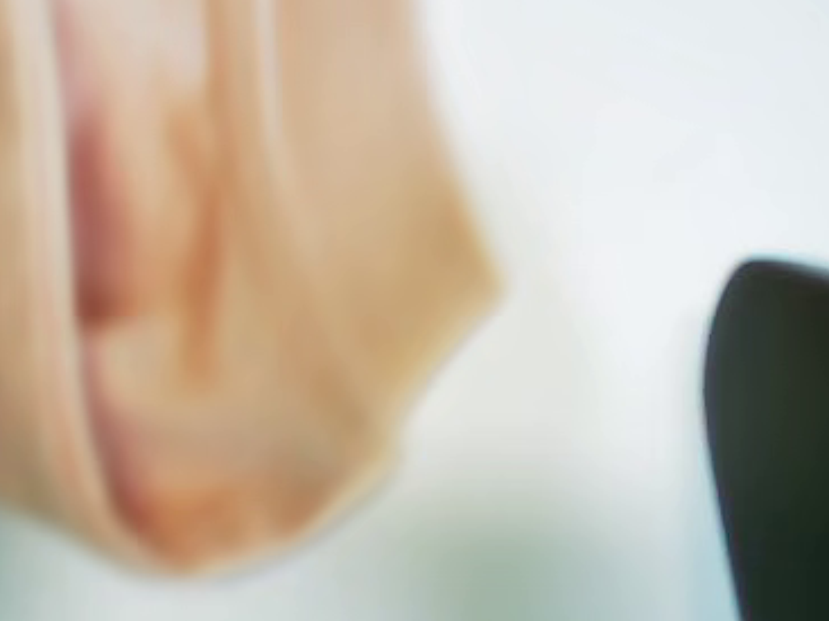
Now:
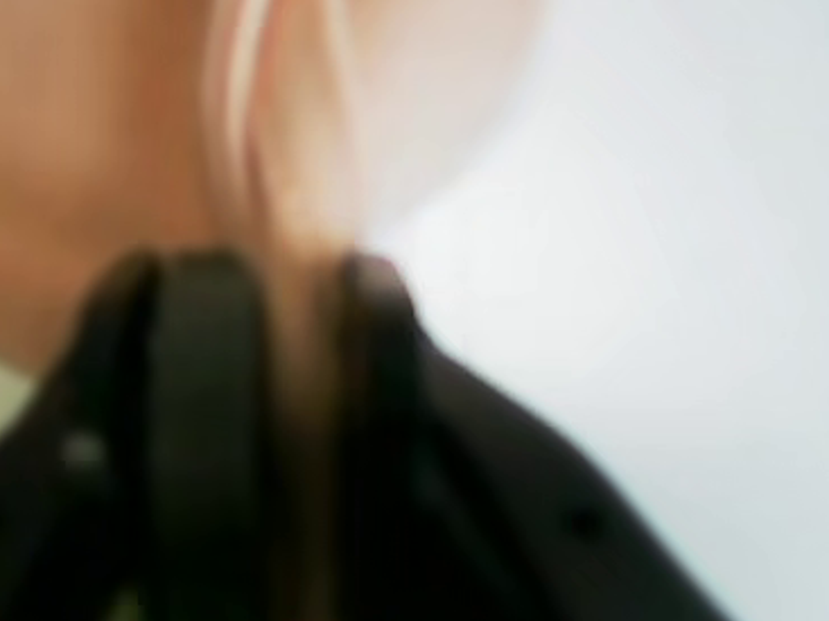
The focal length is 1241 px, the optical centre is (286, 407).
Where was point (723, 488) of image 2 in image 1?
[514, 471]
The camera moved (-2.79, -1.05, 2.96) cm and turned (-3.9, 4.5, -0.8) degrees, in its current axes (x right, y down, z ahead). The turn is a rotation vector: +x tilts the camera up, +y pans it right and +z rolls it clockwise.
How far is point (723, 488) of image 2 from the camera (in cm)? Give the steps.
In image 1: (514, 471)
Lens distortion: small
With the camera's turn undone = (514, 471) rotated by (3.9, -4.5, 0.8) degrees = (414, 389)
Parallax in x = 414 - 723 = -309 px
Pixels from centre = 414 - 286 = 128 px
Depth = (focal length · move right - pixels from centre · move ahead) / parallax = (1241 · (-2.79) - 128 · 2.96) / (-309) = (-3462.39 - 378.88) / (-309) = -3841.27 / (-309) = 12.4 cm
